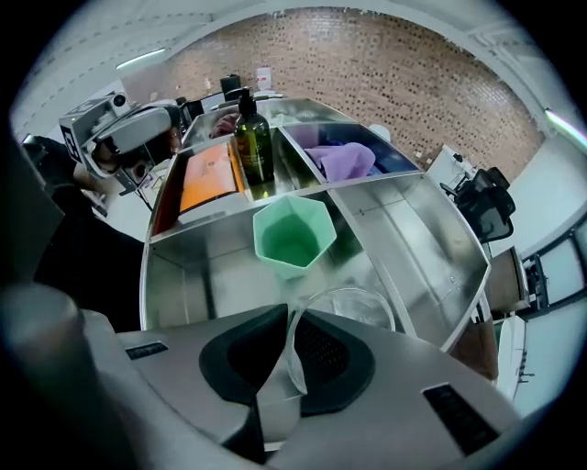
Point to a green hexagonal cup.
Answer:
(293, 234)

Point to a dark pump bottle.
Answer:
(254, 139)

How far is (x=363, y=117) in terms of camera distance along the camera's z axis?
91.98 inches

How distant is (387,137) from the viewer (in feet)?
7.289

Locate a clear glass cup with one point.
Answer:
(350, 309)

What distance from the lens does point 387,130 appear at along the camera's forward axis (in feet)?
7.285
